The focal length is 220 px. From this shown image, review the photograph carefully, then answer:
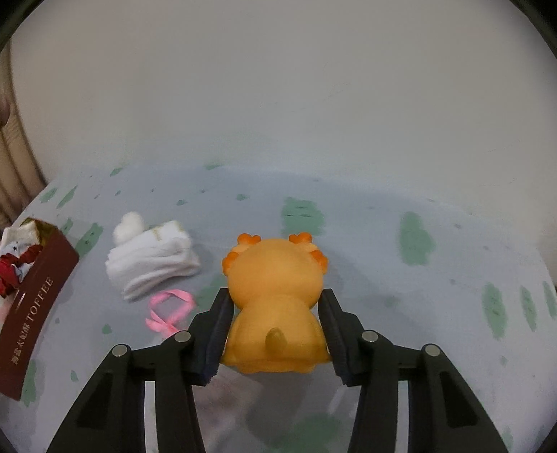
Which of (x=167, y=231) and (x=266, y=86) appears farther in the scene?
(x=266, y=86)

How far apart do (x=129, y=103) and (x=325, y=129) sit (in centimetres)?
28.9

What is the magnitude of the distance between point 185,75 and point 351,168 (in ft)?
0.77

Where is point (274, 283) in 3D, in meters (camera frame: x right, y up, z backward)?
(-0.002, -0.022, -0.086)

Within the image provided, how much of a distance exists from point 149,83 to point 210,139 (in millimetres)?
128

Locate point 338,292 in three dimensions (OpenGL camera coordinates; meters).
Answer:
(0.048, -0.052, -0.168)

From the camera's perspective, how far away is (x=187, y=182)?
279 mm

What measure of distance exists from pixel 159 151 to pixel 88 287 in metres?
0.23

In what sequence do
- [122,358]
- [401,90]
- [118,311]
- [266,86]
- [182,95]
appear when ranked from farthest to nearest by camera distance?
[182,95] → [266,86] → [401,90] → [118,311] → [122,358]

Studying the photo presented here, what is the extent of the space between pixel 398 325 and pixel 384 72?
233 millimetres

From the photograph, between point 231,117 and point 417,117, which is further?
point 231,117

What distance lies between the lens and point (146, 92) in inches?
9.08

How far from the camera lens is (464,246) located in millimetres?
190

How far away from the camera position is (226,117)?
0.25 m

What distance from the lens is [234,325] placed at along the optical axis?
3.16 inches

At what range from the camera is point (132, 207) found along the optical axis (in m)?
0.25

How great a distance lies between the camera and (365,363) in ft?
0.20

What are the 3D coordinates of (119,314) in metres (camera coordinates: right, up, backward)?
(-0.141, -0.076, -0.150)

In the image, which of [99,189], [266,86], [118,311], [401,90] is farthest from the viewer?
[99,189]

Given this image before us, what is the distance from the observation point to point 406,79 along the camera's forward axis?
0.16 m

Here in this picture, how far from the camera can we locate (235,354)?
0.231ft

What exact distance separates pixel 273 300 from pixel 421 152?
241mm

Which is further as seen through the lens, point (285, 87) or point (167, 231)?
point (285, 87)
